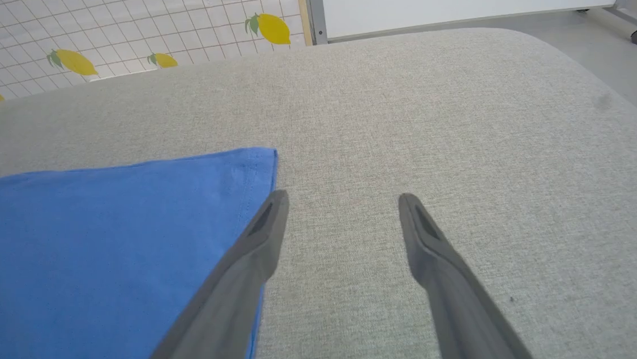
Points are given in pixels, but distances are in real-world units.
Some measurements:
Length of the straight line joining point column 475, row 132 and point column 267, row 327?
The distance is about 201mm.

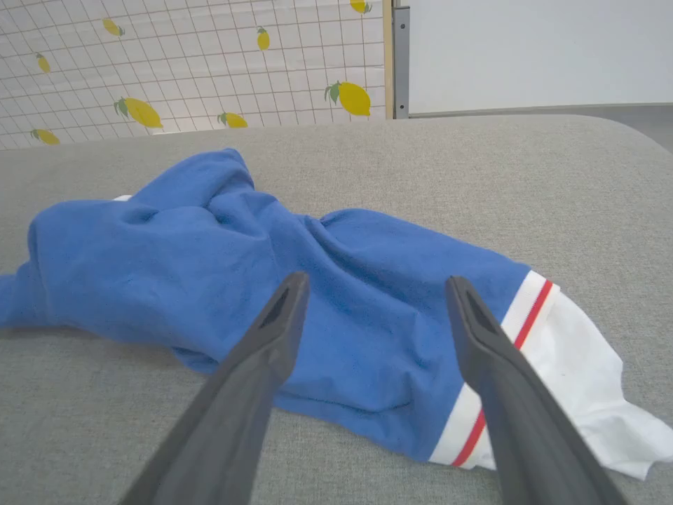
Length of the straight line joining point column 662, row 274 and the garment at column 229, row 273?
The distance is about 299mm.

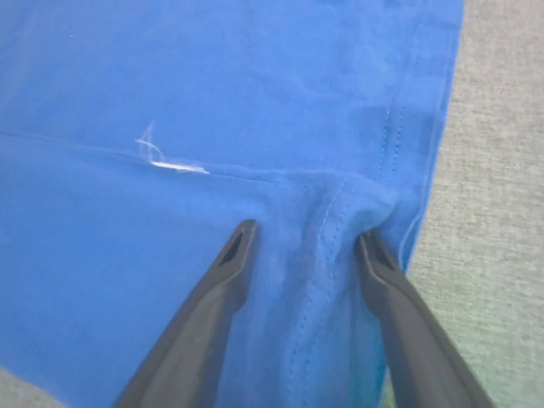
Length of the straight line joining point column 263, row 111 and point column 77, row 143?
The distance is about 95mm.

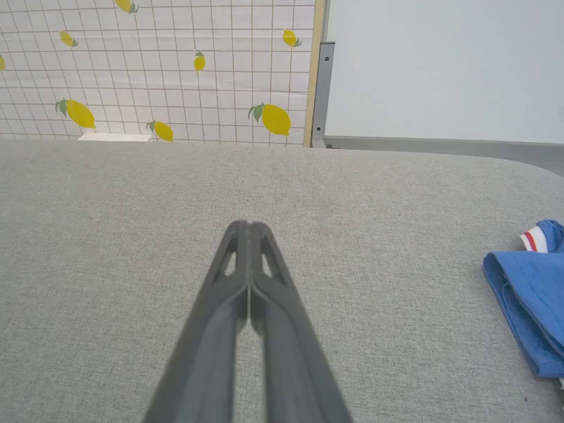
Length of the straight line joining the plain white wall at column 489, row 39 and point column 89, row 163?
The distance is about 984mm.

